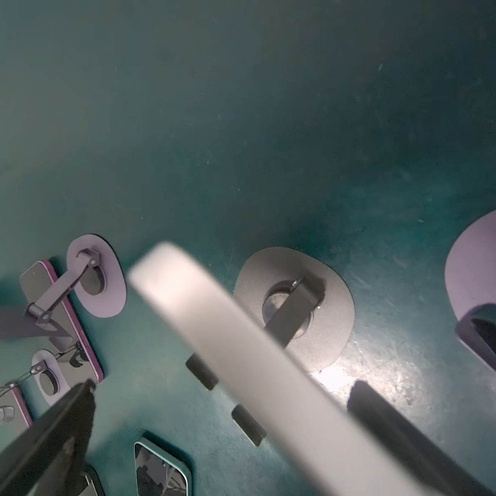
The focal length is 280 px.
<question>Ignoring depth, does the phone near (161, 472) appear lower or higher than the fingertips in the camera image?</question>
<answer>lower</answer>
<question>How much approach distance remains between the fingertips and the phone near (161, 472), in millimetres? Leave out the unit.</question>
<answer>101</answer>
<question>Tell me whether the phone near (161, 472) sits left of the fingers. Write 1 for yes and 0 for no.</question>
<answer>1</answer>
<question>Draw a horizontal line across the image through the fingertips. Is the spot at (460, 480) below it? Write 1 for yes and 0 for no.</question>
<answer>1</answer>
